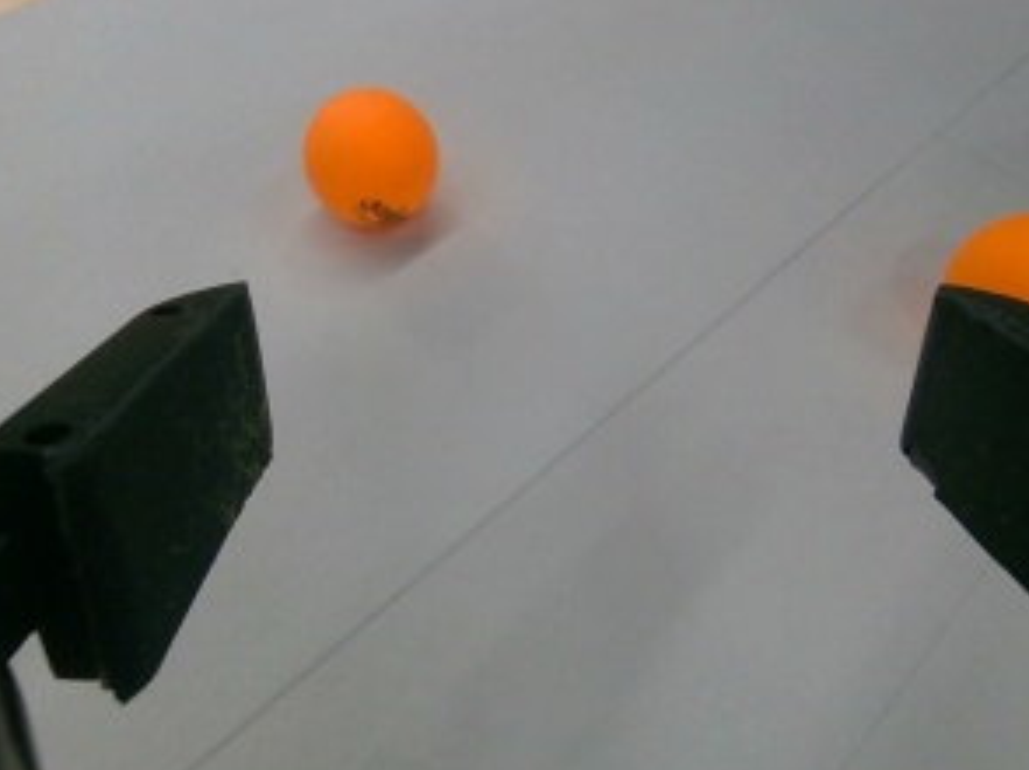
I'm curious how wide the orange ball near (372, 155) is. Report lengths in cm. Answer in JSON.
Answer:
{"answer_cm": 3.7}
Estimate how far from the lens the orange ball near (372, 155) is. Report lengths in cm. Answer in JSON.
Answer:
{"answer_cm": 21.4}
